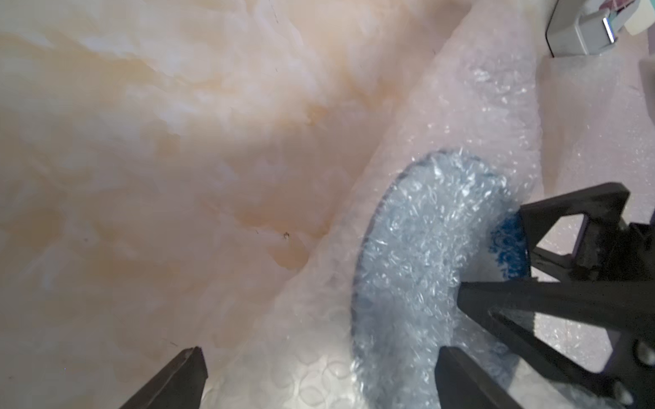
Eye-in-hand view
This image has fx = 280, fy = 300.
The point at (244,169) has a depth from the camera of 13.0 cm.
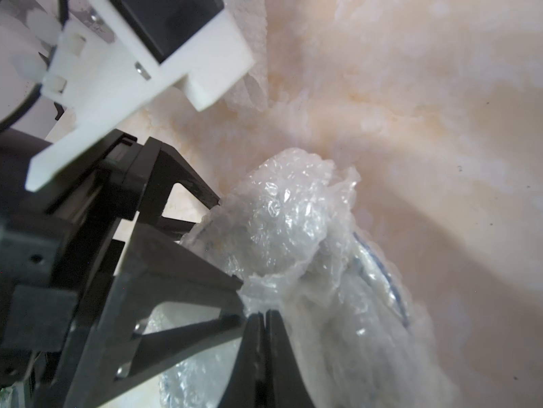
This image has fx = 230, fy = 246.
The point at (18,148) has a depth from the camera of 8.6 cm.
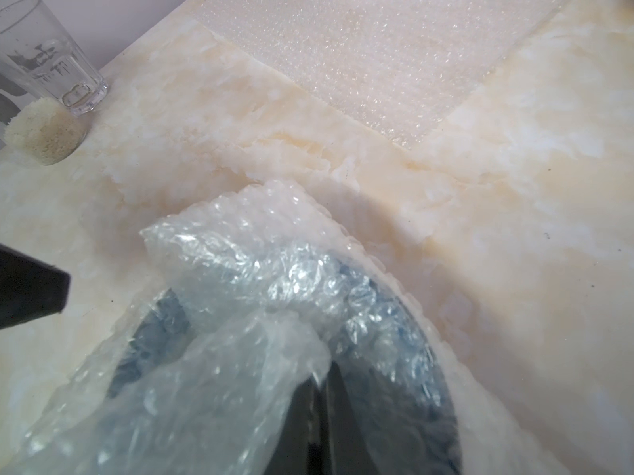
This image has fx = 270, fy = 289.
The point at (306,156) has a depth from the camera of 21.6 cm.
